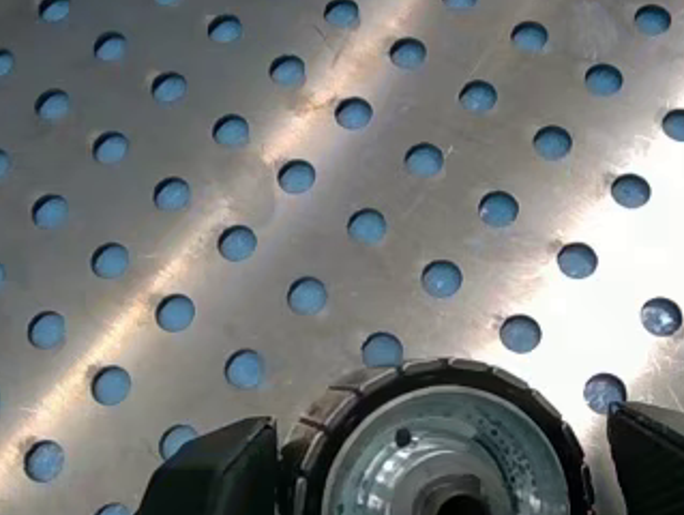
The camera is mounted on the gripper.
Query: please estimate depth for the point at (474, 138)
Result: 14.9 cm.
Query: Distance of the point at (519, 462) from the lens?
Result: 10.2 cm.
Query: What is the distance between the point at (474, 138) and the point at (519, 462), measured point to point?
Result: 6.6 cm.
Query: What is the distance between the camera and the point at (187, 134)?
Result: 15.5 cm.
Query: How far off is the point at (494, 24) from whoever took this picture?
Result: 15.8 cm.
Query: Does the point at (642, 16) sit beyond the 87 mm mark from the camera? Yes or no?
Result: Yes.
